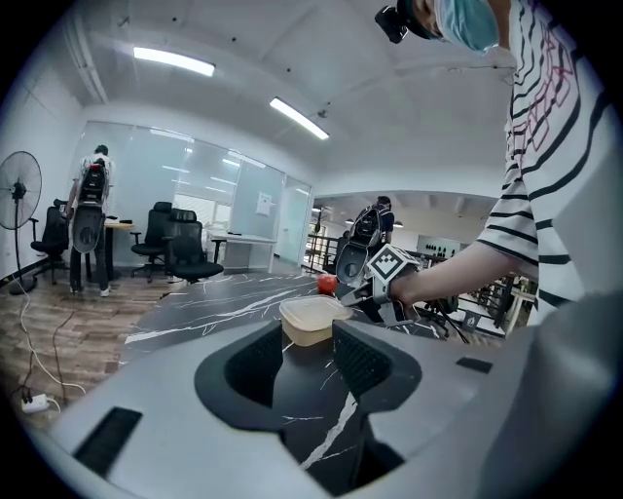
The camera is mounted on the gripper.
Tell me the distance from the viewpoint to the spot at pixel (291, 362).
=> The distance from the camera to the spot at pixel (291, 362) is 0.22 m.
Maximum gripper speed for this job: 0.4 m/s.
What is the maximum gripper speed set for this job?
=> 0.4 m/s
how much behind the point seen at (313, 319) is the spot at pixel (257, 263)
=> The difference in camera distance, the spot at pixel (257, 263) minus the point seen at (313, 319), is 3.04 m.
How far into the scene is the spot at pixel (236, 187), counting from the camera?
=> From the lens, the spot at pixel (236, 187) is about 2.71 m away.
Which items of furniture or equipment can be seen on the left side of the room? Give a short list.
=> A fan, office chairs, desks
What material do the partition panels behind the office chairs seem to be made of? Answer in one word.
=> Glass
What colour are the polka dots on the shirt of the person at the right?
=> It has dark stripes, not polka dots
Tell me how far into the scene the apple seen at (327, 284) sits, measured from the camera.
=> The distance between the lens and the apple seen at (327, 284) is 0.57 m.
